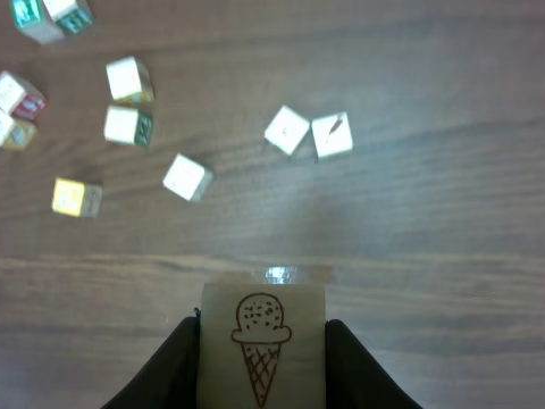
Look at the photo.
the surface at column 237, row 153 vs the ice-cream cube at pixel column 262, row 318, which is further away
Looking at the surface at column 237, row 153 and the ice-cream cube at pixel column 262, row 318, the one further back is the surface at column 237, row 153.

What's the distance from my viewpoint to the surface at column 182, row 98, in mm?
The surface at column 182, row 98 has a depth from the camera of 366 mm.

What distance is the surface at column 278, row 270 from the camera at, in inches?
The depth of the surface at column 278, row 270 is 13.8 in.

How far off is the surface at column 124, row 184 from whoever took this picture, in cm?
The range from the camera to the surface at column 124, row 184 is 37.2 cm.

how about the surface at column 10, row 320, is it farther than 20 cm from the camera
yep

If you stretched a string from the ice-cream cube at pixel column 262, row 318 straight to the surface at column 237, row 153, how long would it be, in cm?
The straight-line distance between the ice-cream cube at pixel column 262, row 318 and the surface at column 237, row 153 is 28.6 cm.

